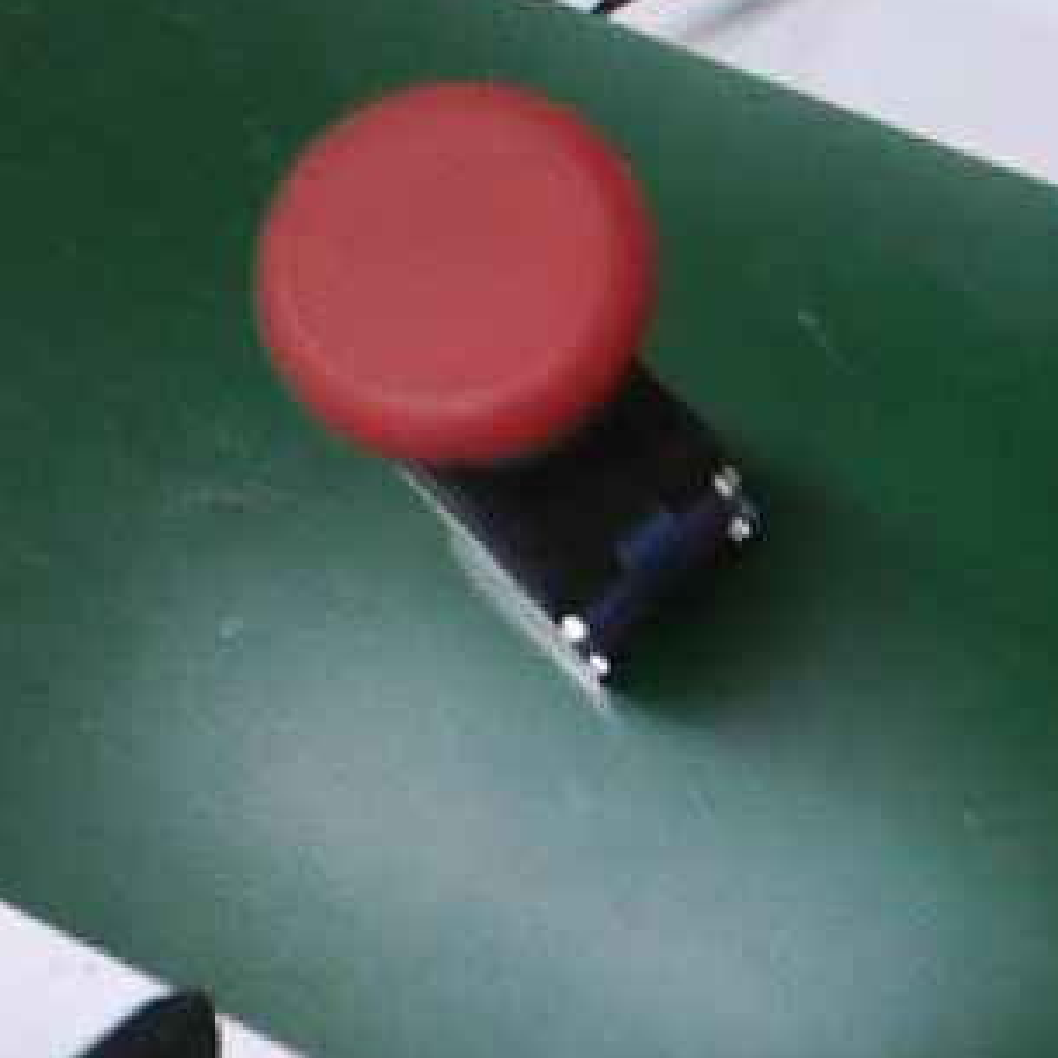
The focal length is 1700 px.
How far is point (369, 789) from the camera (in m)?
0.22
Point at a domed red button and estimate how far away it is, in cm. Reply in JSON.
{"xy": [459, 248], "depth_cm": 14.9}
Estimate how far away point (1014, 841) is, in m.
0.21
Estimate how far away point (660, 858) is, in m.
0.22
